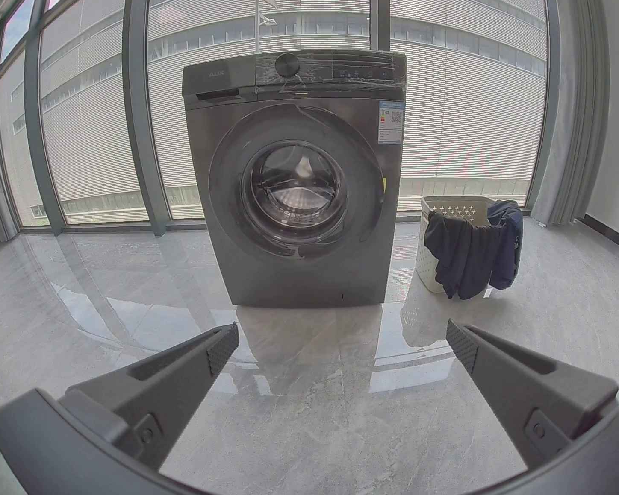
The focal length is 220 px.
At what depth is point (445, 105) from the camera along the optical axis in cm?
106.1

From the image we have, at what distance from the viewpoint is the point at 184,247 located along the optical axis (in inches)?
51.62

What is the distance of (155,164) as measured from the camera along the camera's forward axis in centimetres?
130.9

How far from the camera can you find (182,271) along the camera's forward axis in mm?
1106

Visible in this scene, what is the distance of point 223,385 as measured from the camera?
24.30 inches

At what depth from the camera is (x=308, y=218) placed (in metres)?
0.66

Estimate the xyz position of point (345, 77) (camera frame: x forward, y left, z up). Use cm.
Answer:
(42.5, -7.5, 39.7)

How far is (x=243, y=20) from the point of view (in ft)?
2.74

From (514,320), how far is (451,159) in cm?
110.3

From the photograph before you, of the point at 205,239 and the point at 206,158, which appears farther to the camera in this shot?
the point at 205,239

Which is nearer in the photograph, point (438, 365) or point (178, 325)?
point (438, 365)

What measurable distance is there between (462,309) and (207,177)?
3.338 feet

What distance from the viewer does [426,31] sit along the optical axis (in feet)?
2.66

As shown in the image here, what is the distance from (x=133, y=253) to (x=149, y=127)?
2.693ft

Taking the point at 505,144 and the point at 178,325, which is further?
the point at 505,144

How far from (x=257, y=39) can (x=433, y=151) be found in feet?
4.22

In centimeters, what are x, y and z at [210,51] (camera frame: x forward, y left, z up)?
(93.7, 62.1, 109.9)

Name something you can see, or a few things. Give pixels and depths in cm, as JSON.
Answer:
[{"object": "machine", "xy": [294, 178], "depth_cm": 59.1}]
